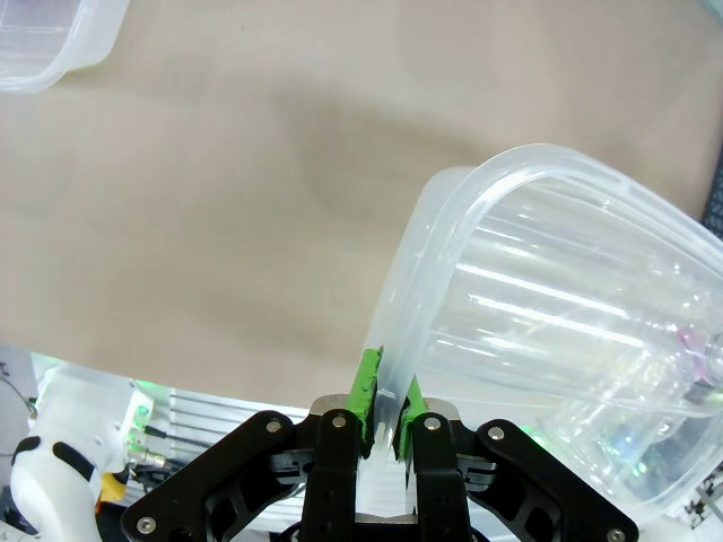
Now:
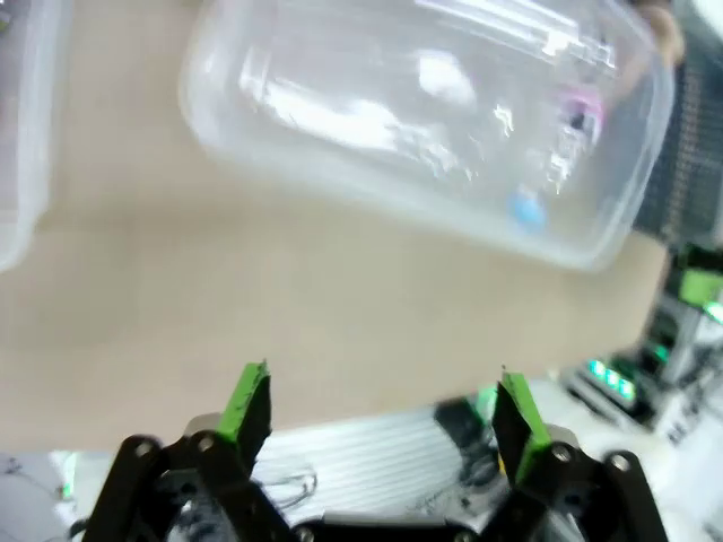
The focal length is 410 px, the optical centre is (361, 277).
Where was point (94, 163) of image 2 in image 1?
[173, 24]
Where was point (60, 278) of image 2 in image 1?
[92, 145]
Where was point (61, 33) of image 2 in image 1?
out of view
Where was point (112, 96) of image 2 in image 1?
out of view
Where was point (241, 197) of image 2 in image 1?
[329, 105]
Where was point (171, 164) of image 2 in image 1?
[260, 46]
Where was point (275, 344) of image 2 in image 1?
[316, 295]
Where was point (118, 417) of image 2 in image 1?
[108, 329]
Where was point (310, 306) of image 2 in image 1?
[371, 260]
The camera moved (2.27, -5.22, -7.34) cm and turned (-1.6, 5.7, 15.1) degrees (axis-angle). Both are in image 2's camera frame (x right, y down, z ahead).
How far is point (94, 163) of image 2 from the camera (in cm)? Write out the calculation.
Match in image 1: (173, 24)
Lens distortion: too large to triangulate
Depth ≈ 30.0 cm
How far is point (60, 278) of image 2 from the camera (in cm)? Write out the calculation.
Match in image 1: (92, 145)
Lens distortion: too large to triangulate
Depth ≈ 32.2 cm
